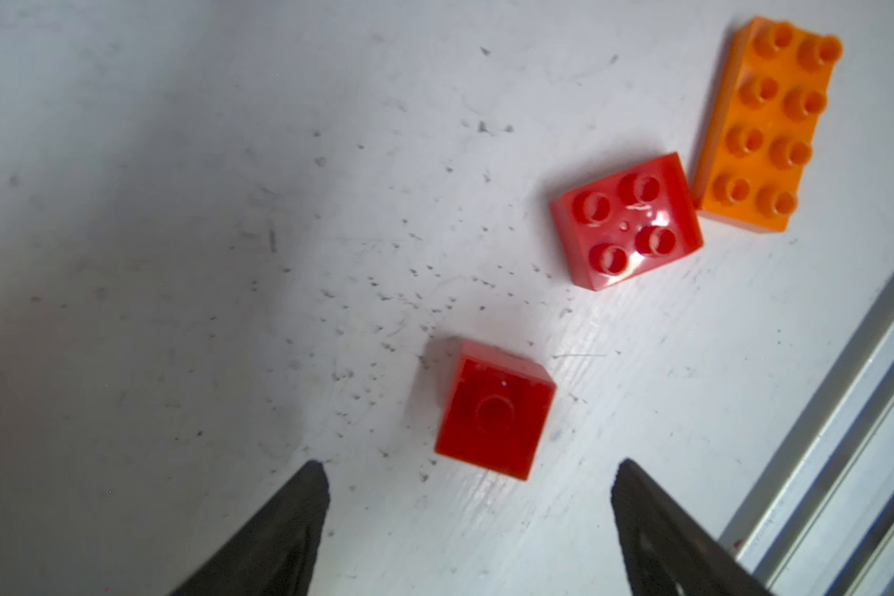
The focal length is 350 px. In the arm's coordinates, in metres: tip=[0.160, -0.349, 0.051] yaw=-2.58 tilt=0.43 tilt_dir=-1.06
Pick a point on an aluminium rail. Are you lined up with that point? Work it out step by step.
Aluminium rail: pixel (861, 403)
Going straight down, the gripper lands at: (466, 443)
Error right in the image ≈ 0.154 m
Error up in the image ≈ 0.001 m
Image right, in the arm's axes = (cos(yaw), sin(yaw)) = (cos(-2.58), sin(-2.58)) = (-0.846, -0.533)
Image up, in the arm's axes = (-sin(yaw), cos(yaw)) = (0.533, -0.846)
Move = error right × image right + error up × image up = 0.154 × (-0.846, -0.533) + 0.001 × (0.533, -0.846) = (-0.130, -0.083) m
Target = tip + move = (0.160, -0.349) + (-0.130, -0.083) = (0.030, -0.432) m
Length of the move = √((-0.130)² + (-0.083)²) = 0.154 m
Lined up (within 0.02 m)? 0.154 ≥ 0.02, so no
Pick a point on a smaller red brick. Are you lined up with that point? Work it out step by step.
Smaller red brick: pixel (494, 409)
Going straight down, the gripper lands at: (466, 443)
Error right in the image ≈ 0.009 m
Error up in the image ≈ 0.010 m
Image right, in the arm's axes = (cos(yaw), sin(yaw)) = (cos(-2.58), sin(-2.58)) = (-0.846, -0.533)
Image up, in the arm's axes = (-sin(yaw), cos(yaw)) = (0.533, -0.846)
Move = error right × image right + error up × image up = 0.009 × (-0.846, -0.533) + 0.010 × (0.533, -0.846) = (-0.002, -0.013) m
Target = tip + move = (0.160, -0.349) + (-0.002, -0.013) = (0.158, -0.362) m
Length of the move = √((-0.002)² + (-0.013)²) = 0.013 m
Lined up (within 0.02 m)? 0.013 < 0.02, so yes
